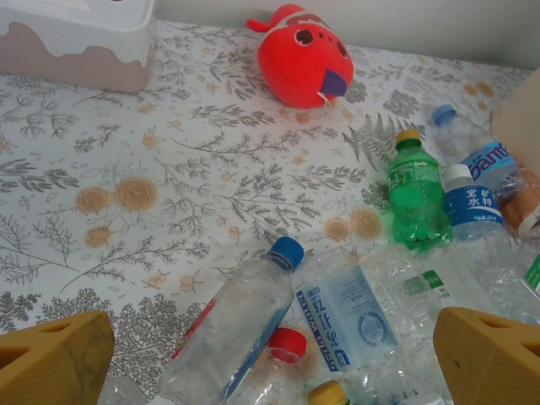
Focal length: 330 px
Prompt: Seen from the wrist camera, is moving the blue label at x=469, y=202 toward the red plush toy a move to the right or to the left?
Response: left

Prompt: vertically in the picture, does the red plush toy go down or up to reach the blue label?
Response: down

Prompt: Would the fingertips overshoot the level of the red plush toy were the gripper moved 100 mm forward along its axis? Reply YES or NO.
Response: NO.

